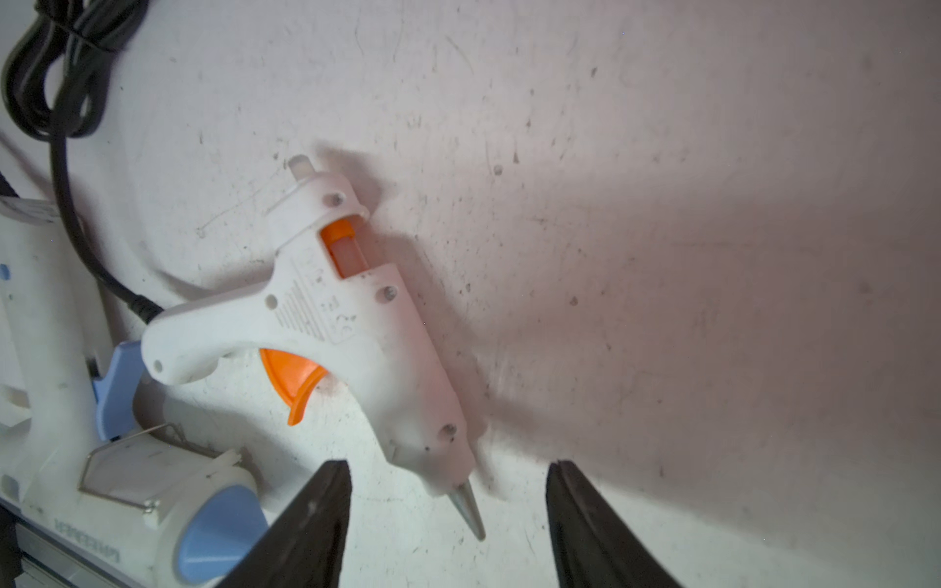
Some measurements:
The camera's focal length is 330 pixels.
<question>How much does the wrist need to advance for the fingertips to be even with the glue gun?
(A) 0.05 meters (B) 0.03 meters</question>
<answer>B</answer>
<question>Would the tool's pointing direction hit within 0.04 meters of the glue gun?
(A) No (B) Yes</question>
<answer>A</answer>
